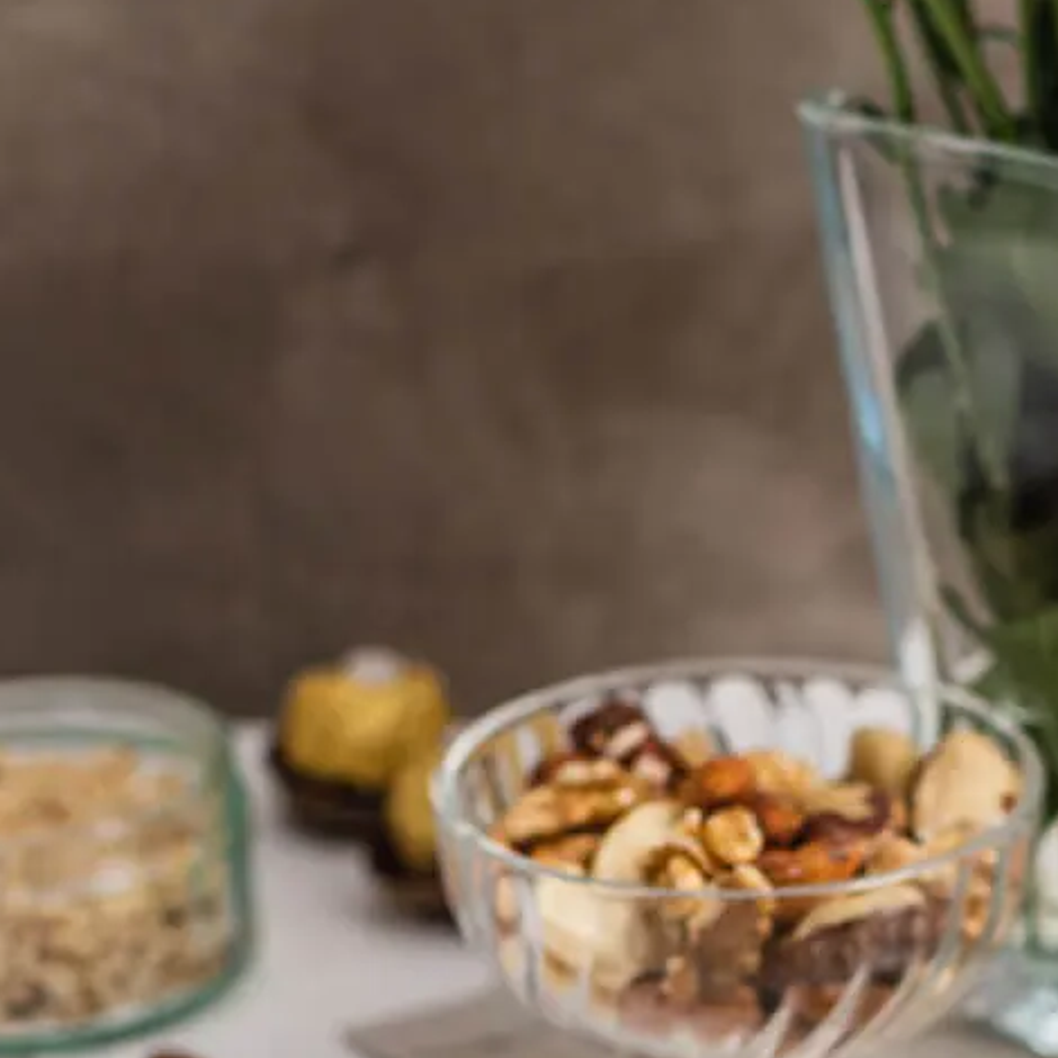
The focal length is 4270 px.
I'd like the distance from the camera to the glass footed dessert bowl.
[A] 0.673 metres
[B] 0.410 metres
A
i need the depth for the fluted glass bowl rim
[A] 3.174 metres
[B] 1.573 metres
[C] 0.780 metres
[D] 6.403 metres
C
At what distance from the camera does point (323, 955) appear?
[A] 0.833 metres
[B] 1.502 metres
A
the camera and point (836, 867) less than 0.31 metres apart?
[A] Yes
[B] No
B
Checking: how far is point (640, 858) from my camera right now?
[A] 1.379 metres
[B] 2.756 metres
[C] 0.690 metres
C
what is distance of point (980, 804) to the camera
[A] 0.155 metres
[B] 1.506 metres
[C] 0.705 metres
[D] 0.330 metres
C
